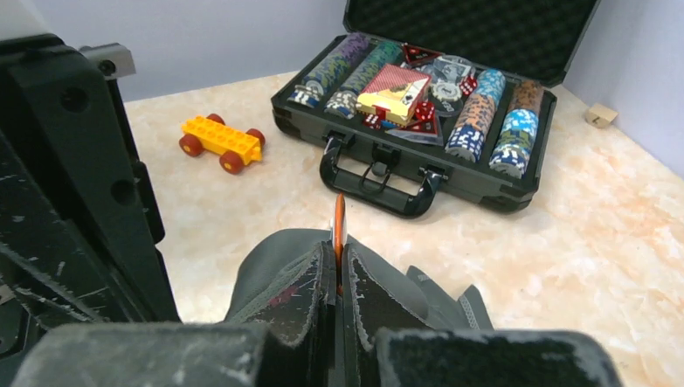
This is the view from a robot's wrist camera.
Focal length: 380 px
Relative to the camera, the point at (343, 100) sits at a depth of 46.3 cm.
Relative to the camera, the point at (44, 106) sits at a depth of 10.7 cm.
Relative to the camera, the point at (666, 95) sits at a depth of 48.2 cm.
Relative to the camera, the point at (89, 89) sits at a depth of 11.5 cm.
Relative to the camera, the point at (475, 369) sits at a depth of 3.1 cm.
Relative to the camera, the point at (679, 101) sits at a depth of 47.0 cm.
